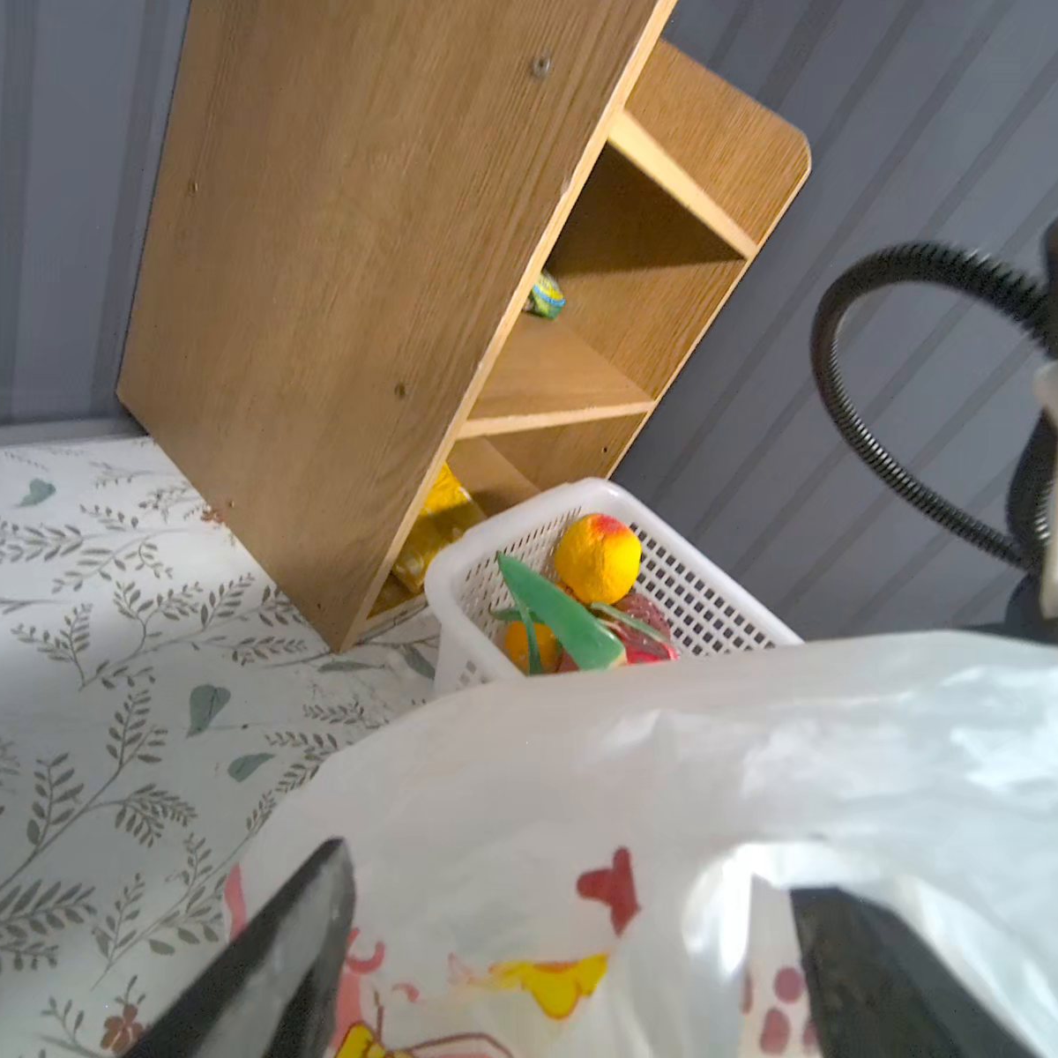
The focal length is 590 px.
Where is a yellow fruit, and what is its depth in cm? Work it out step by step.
Pixel: (600, 545)
Edges: (555, 552), (639, 566)
Span in the image = sqrt((639 - 555)^2 + (566 - 552)^2) = 85 px
True span ≈ 6.5 cm
Distance = focal length * true span / span in the image = 590 * 6.5 / 85 = 45.1 cm
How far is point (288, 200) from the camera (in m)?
0.327
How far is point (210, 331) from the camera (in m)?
0.379
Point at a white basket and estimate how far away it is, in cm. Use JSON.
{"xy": [718, 619], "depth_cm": 50.6}
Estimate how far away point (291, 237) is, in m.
0.332
